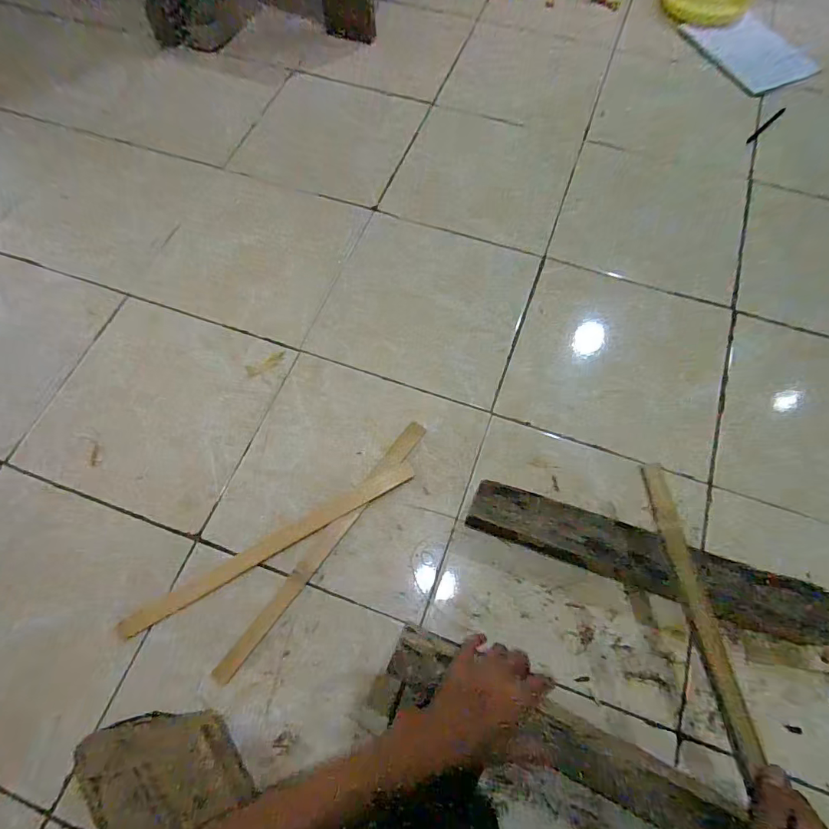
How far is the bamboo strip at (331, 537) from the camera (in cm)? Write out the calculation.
Edge pixels: (420, 425), (214, 682)
Actual span ≈ 40.8 cm
Span in the image = √((420 - 214)² + (682 - 425)²) = 329 px
Focal length ≈ 460 px
Depth = focal length × actual span / span in the image = 460 × 40.8 / 329 = 57.0 cm
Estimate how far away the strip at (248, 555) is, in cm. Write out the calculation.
Edge pixels: (117, 634), (410, 468)
Actual span ≈ 41.8 cm
Span in the image = √((410 - 117)² + (634 - 468)²) = 337 px
Depth = focal length × actual span / span in the image = 460 × 41.8 / 337 = 57.1 cm
